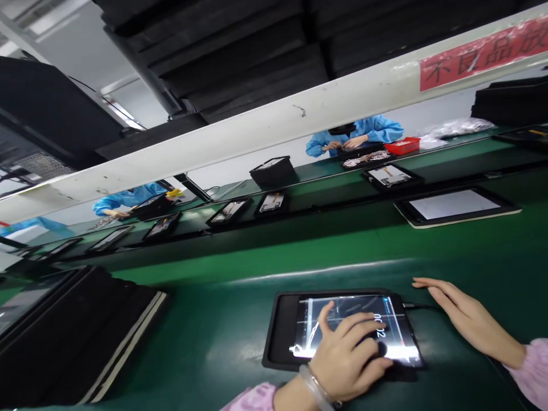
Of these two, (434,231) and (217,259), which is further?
(217,259)

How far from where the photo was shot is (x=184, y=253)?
77.2 cm

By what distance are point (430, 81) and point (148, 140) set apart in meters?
0.318

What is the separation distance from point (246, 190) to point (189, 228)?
408 millimetres

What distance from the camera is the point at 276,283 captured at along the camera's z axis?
0.466 m

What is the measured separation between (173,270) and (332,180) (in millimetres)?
791

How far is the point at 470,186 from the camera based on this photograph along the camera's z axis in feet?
1.518

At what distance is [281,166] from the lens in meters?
1.058

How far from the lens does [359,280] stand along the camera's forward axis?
14.65 inches

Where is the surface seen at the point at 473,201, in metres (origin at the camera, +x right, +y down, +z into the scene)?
(0.555, -0.016, 0.411)

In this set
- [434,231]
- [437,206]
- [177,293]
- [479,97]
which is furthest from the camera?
[479,97]

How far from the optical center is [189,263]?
0.687 metres

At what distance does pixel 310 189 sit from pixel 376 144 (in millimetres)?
599

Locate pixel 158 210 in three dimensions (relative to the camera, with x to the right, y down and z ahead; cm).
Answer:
(-80.0, 4.8, 142.6)

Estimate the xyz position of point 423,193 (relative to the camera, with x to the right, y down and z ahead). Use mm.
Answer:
(498, -55, 519)

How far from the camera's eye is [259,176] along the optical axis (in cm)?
103.8

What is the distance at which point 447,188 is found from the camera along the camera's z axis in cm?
49.6

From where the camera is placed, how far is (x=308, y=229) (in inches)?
22.74

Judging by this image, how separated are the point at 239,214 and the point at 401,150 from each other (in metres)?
0.895

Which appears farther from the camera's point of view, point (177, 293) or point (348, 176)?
point (348, 176)

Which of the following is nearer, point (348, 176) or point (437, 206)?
point (437, 206)

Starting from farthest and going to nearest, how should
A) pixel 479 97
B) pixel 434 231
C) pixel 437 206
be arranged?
pixel 479 97, pixel 437 206, pixel 434 231

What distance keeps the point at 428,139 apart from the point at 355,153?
367 mm
